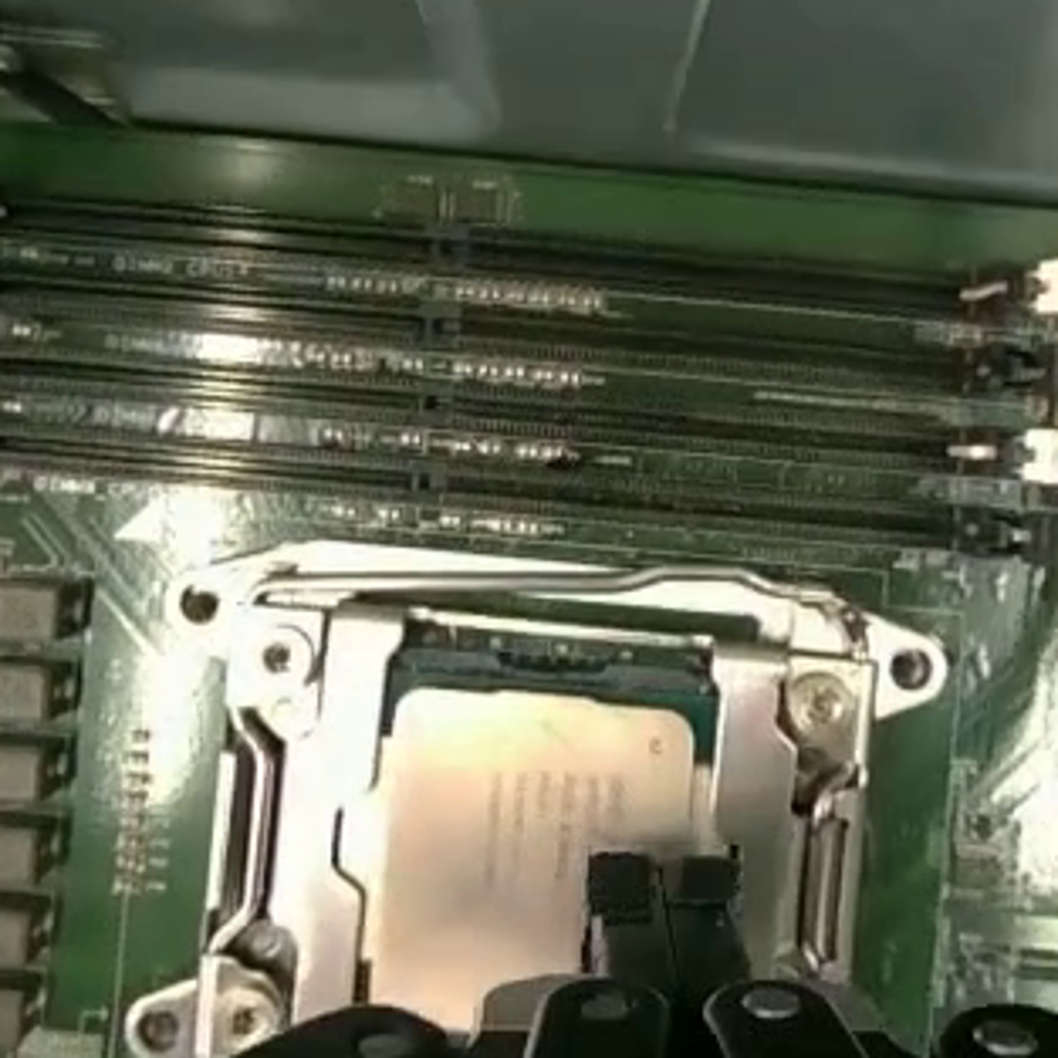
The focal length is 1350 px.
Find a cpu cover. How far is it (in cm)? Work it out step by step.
Position in the image: (292, 796)
Edge pixels: (214, 809), (866, 849)
Span in pixels = sqrt((866 - 214)^2 + (849 - 809)^2) = 653 px
True span ≈ 8.3 cm
Distance = focal length * true span / span in pixels = 1350 * 8.3 / 653 = 17.2 cm
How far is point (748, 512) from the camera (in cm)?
17.6
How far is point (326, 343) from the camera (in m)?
0.177
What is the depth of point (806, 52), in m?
0.133
